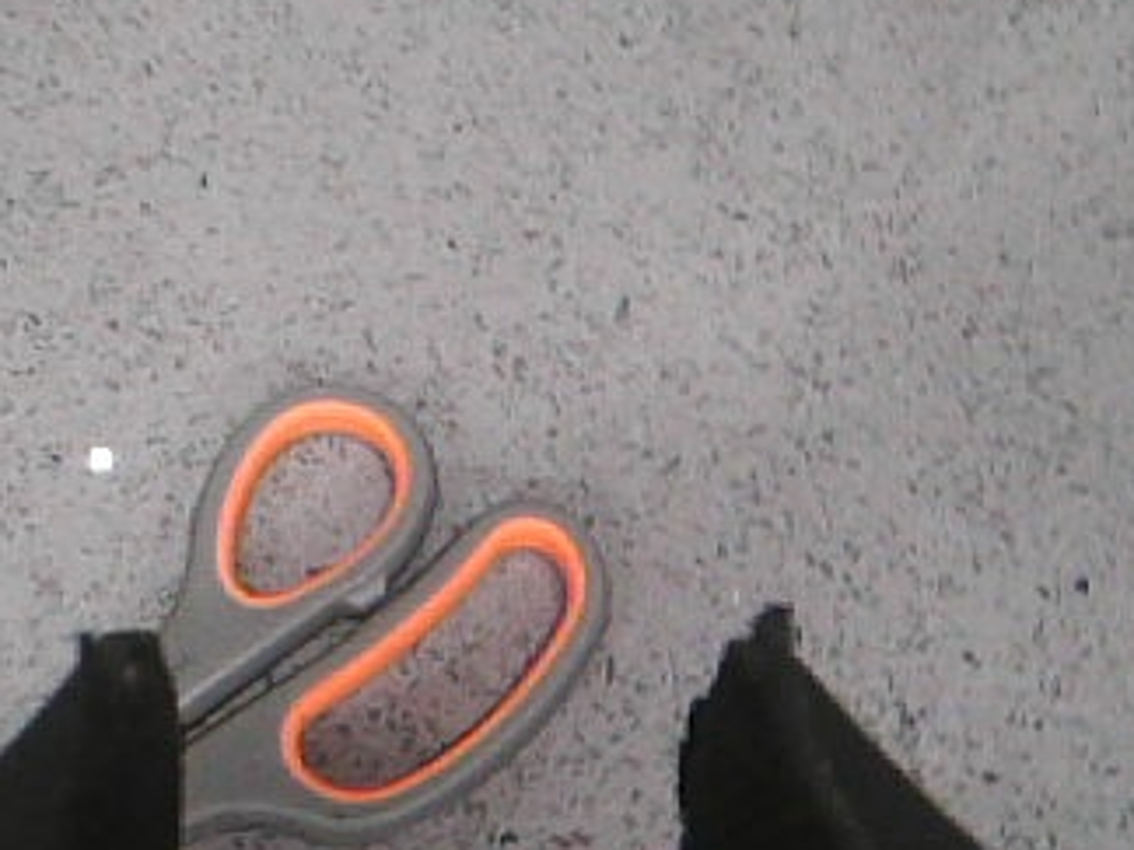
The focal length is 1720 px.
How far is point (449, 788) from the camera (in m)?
0.29
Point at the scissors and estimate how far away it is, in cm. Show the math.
Pixel: (271, 662)
Edges: (383, 400), (383, 834)
Size in pixels = 834 - 400 = 434 px
Physical size ≈ 7.8 cm
Distance from the camera = focal length * physical size / size in pixels = 1720 * 7.8 / 434 = 30.9 cm
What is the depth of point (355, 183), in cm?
35.8
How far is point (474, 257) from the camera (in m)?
0.35
